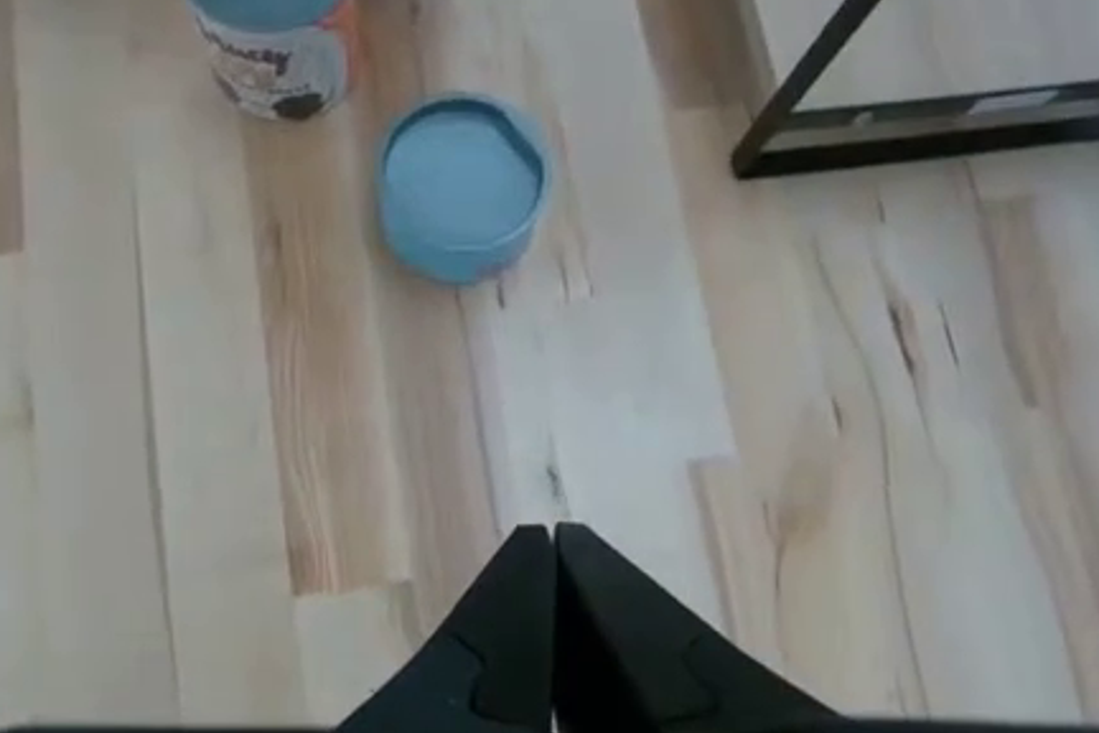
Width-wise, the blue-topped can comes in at six centimetres.
